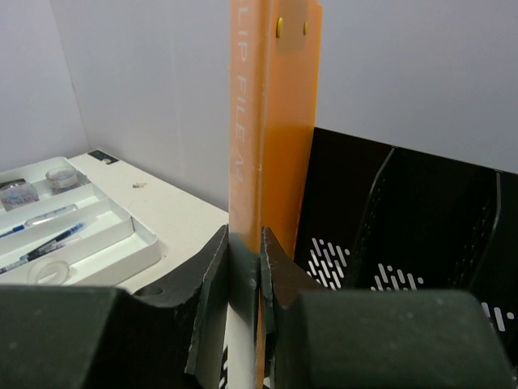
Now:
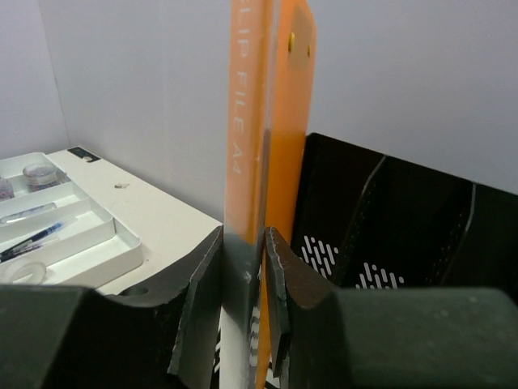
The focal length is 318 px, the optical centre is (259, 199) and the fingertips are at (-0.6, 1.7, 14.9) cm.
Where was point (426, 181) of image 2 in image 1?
[443, 172]
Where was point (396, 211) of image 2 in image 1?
[411, 206]
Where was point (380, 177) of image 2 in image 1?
[389, 171]
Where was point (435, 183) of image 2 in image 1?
[453, 174]
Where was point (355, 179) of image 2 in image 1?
[365, 174]
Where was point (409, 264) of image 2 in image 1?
[428, 264]
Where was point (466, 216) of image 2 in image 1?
[493, 211]
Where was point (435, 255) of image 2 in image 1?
[457, 254]
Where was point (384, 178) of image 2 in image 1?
[395, 172]
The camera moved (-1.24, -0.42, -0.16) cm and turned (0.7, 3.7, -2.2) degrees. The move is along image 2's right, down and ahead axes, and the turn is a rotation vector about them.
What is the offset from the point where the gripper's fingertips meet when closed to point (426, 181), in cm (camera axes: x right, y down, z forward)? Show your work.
Same point in image 1: (443, 172)
Lens distortion: small
Without the rotation = (443, 172) rotated by (-0.7, -3.7, 2.2) degrees = (417, 183)
Shift in x = 417 - 426 = -9 px, too small to triangulate
Depth by eye ≈ 27.1 cm
Right of the camera ≈ 14.4 cm
Down from the camera ≈ -1.6 cm
From the fingertips = (right, down, depth) - fingertips = (14.4, -1.6, 27.1) - (-0.6, 1.7, 14.9) = (15.0, -3.3, 12.2) cm
Between the fingers? no
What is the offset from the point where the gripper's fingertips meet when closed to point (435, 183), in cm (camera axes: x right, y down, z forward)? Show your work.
Same point in image 1: (453, 174)
Lens distortion: small
Without the rotation = (453, 174) rotated by (-0.7, -3.7, 2.2) degrees = (426, 186)
Shift in x = 426 - 435 = -9 px, too small to triangulate
Depth by eye ≈ 26.9 cm
Right of the camera = (x - centre x) * depth / focal length = (435 - 259) * 26.9 / 318 = 14.9 cm
Down from the camera = (y - centre y) * depth / focal length = (183 - 199) * 26.9 / 318 = -1.4 cm
From the fingertips = (right, down, depth) - fingertips = (14.9, -1.4, 26.9) - (-0.6, 1.7, 14.9) = (15.5, -3.1, 12.0) cm
Between the fingers? no
